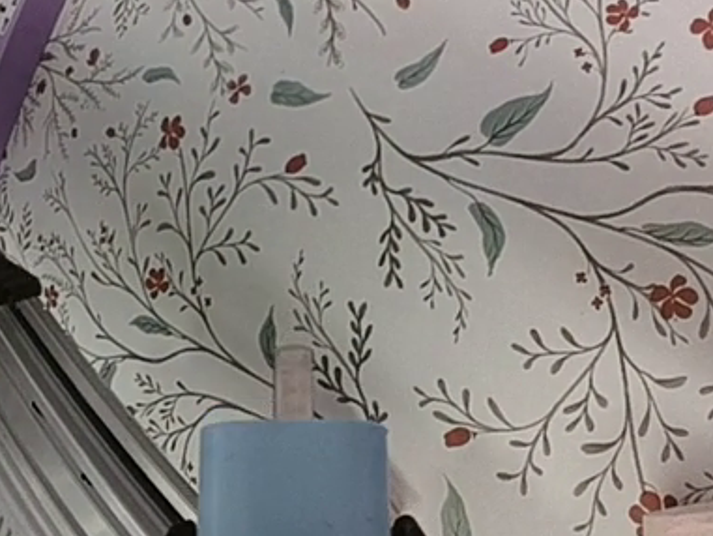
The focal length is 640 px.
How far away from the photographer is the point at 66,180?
356 millimetres

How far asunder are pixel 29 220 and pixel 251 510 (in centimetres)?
35.8

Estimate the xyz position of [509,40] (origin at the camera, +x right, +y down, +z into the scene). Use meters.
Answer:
(0.061, -0.087, 0.233)

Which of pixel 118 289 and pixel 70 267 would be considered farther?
pixel 70 267

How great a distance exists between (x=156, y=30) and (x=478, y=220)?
0.217 meters

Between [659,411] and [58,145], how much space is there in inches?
13.94

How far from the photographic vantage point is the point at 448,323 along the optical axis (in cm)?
23.7

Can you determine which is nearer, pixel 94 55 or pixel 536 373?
pixel 536 373

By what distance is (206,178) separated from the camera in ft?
0.983

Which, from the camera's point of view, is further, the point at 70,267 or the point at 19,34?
the point at 19,34

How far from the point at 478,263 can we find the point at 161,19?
0.747 ft

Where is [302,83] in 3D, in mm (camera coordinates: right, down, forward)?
(-24, -83, 278)

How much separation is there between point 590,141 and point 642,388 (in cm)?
8.7

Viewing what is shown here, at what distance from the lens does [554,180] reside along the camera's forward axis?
222mm

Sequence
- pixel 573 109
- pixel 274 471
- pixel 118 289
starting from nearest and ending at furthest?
pixel 274 471, pixel 573 109, pixel 118 289

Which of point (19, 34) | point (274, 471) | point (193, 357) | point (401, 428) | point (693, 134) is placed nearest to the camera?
point (274, 471)

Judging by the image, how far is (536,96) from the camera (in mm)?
227

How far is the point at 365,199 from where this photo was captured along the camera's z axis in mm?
258

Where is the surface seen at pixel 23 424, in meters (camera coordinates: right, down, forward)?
(-0.206, 0.102, 0.356)

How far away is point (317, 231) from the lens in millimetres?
268

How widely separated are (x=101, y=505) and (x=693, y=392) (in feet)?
0.960

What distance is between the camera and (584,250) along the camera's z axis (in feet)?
0.705

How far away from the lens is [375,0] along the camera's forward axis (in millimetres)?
264
